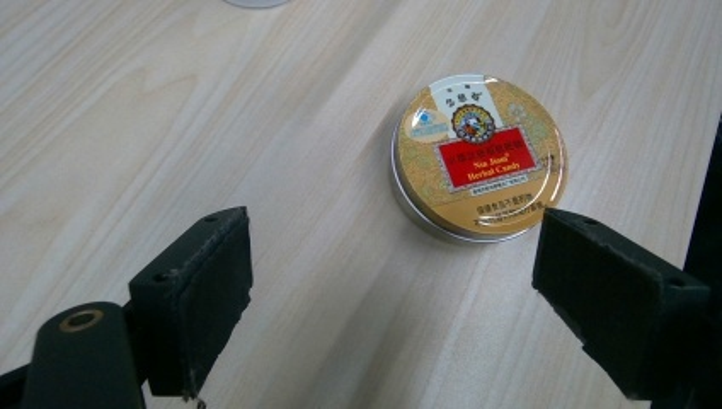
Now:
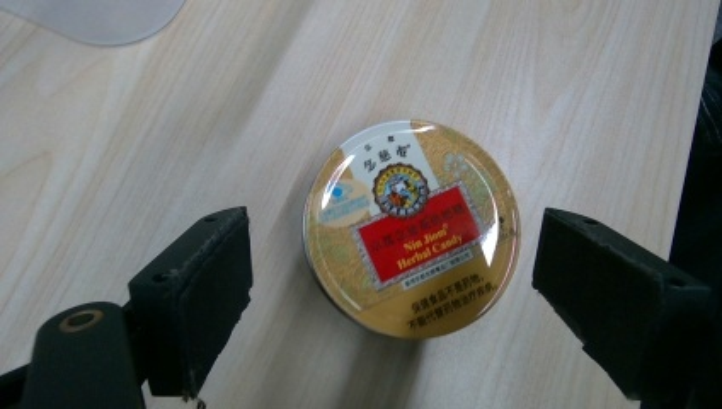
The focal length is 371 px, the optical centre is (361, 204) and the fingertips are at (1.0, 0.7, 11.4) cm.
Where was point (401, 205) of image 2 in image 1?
[472, 134]
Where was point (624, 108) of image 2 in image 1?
[655, 103]
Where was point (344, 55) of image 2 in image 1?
[427, 36]
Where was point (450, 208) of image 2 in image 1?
[511, 142]
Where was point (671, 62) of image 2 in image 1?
[697, 74]
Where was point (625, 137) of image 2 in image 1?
[656, 126]
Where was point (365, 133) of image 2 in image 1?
[448, 80]
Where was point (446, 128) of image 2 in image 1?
[512, 85]
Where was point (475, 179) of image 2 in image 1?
[532, 125]
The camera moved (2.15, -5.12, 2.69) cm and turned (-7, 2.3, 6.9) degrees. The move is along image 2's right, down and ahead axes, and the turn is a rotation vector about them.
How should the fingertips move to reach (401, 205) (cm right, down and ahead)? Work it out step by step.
Match in image 1: (472, 134)
Lens distortion: small
Without the rotation = (472, 134) rotated by (7, -2.3, -6.9) degrees = (447, 74)
Shift in y = 74 - 205 = -131 px
Pixels from centre = 74 - 204 = -130 px
Depth = (focal length * move down - pixels from centre * move ahead) / shift = (371 * (-5.12) - (-130) * 2.69) / (-131) = (-1899.52 - (-349.7)) / (-131) = -1549.82 / (-131) = 11.8 cm
Right of the camera = (x - centre x) * depth / focal length = (401 - 361) * 11.8 / 371 = 1.3 cm
Down from the camera = (y - centre y) * depth / focal length = (205 - 204) * 11.8 / 371 = 0.0 cm
From the fingertips = (right, down, depth) - fingertips = (1.3, 0.0, 11.8) - (1.0, 0.7, 11.4) = (0.3, -0.7, 0.4) cm
Would the fingertips close on that exact spot? maybe
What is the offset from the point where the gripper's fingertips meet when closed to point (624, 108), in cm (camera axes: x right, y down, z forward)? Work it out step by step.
Match in image 1: (655, 103)
Lens distortion: small
Without the rotation = (655, 103) rotated by (7, -2.3, -6.9) degrees = (628, 21)
Shift in y = 21 - 108 = -87 px
Pixels from centre = 21 - 204 = -183 px
Depth = (focal length * move down - pixels from centre * move ahead) / shift = (371 * (-5.12) - (-183) * 2.69) / (-87) = (-1899.52 - (-492.27)) / (-87) = -1407.25 / (-87) = 16.2 cm
Right of the camera ~ 11.6 cm
Down from the camera ~ -4.3 cm
From the fingertips = (right, down, depth) - fingertips = (11.6, -4.3, 16.2) - (1.0, 0.7, 11.4) = (10.6, -5.0, 4.8) cm
Would the fingertips close on that exact spot? no
